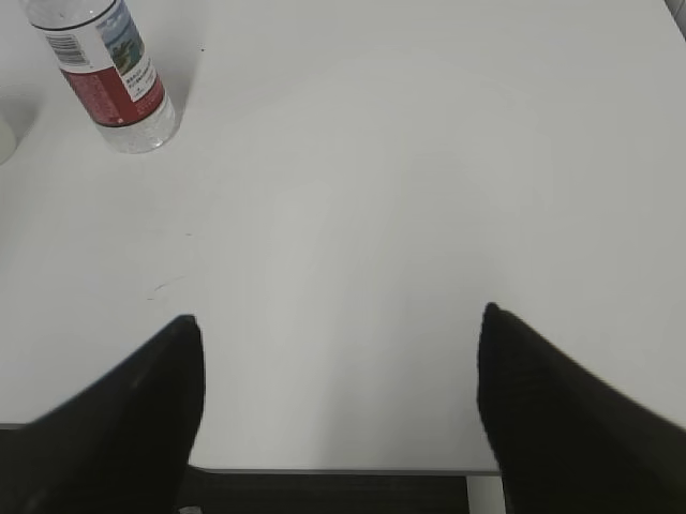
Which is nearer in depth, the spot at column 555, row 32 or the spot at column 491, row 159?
The spot at column 491, row 159.
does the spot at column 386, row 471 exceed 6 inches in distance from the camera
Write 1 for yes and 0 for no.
1
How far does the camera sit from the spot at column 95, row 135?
About 19.1 inches.
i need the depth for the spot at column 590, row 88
About 18.5 inches.
